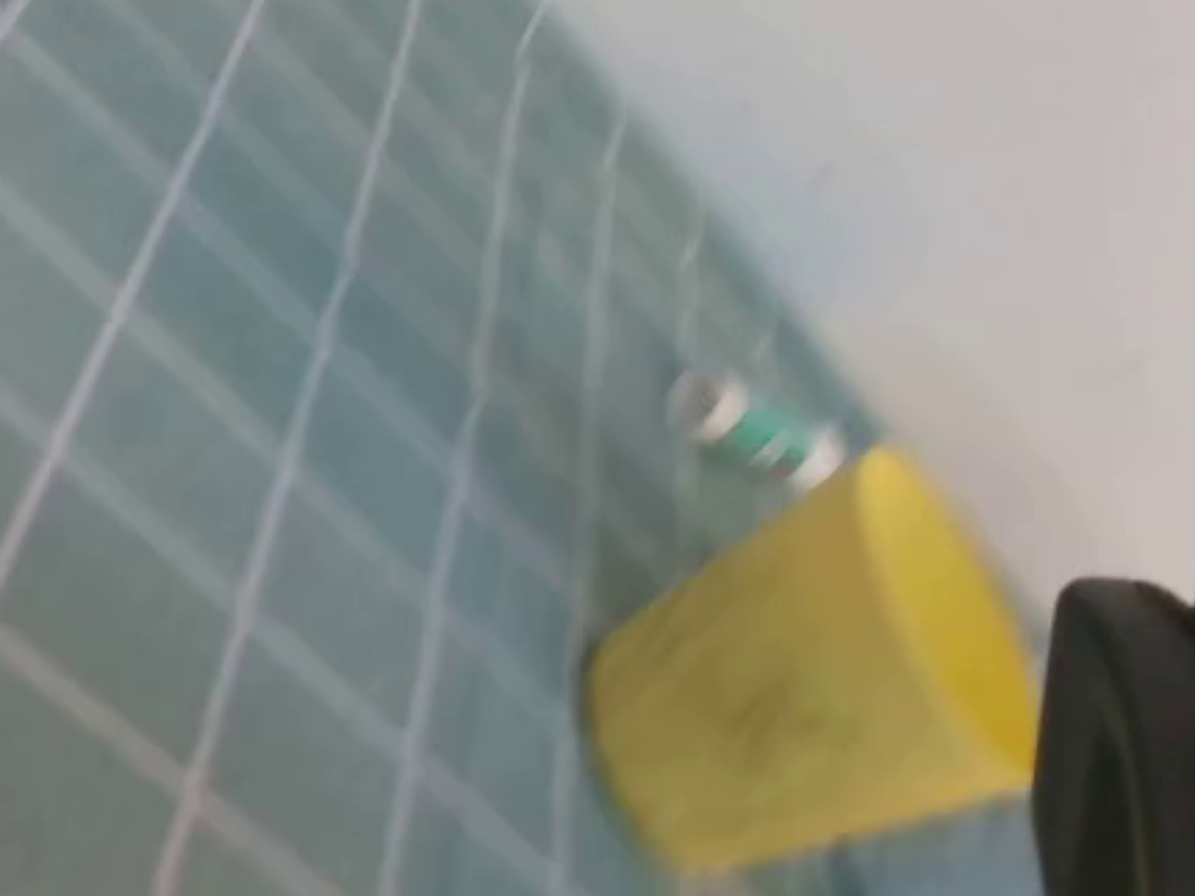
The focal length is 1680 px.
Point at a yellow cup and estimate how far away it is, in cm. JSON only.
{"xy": [830, 686], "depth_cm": 35.5}
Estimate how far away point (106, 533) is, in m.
0.29
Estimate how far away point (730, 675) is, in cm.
37.1
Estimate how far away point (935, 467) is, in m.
0.74
